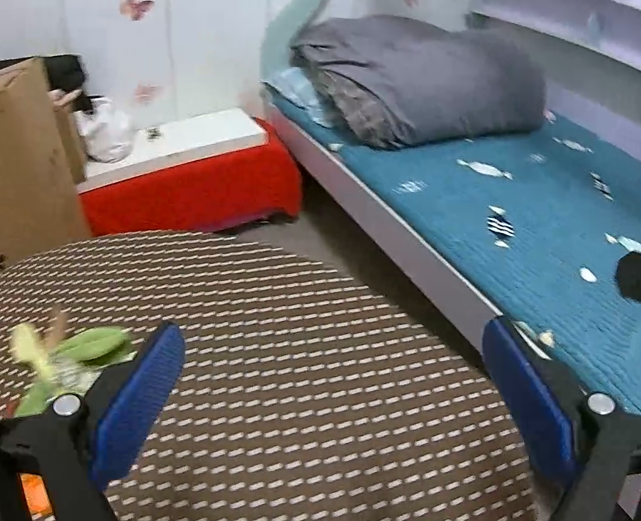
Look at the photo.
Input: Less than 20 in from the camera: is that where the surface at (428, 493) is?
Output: yep
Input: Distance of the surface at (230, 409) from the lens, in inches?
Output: 10 in
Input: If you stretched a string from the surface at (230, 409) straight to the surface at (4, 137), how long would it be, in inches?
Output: 29 in
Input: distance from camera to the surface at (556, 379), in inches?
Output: 3 in
